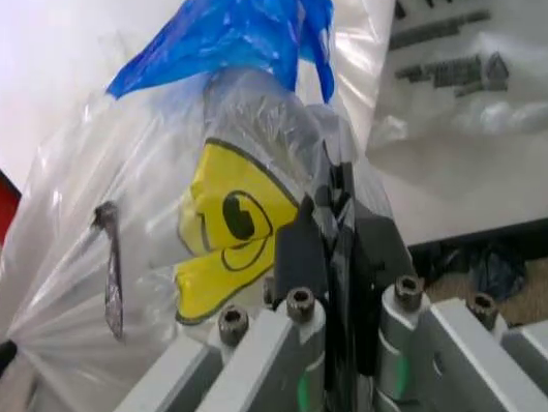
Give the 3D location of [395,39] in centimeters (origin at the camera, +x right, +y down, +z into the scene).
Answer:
(13.0, -13.3, 35.5)

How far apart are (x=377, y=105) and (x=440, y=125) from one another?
0.07 metres

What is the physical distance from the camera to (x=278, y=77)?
14.3 centimetres

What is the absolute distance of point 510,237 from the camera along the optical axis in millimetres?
433

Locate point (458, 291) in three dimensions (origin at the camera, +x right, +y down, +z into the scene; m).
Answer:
(0.265, 0.092, 0.470)

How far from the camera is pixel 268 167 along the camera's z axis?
0.13 meters

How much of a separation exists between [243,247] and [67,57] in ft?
1.63

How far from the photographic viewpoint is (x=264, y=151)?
135mm

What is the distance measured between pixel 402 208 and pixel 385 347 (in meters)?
0.41

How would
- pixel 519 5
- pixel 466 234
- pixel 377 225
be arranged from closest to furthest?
pixel 377 225 < pixel 519 5 < pixel 466 234

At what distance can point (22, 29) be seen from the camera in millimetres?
498

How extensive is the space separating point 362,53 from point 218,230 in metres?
0.23

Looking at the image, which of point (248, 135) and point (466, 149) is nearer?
point (248, 135)

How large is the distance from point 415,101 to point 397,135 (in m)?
0.04

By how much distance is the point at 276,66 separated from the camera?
0.473 ft

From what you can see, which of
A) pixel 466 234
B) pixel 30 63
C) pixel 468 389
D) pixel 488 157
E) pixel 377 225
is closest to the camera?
pixel 468 389

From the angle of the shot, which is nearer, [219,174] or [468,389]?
[468,389]

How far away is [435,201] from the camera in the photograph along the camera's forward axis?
0.44 metres

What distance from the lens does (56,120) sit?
577mm

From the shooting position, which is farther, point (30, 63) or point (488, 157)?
point (30, 63)

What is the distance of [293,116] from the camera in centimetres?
13.5

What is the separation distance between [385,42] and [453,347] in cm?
26.5

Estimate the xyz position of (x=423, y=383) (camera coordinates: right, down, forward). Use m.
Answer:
(0.036, 0.032, 0.079)
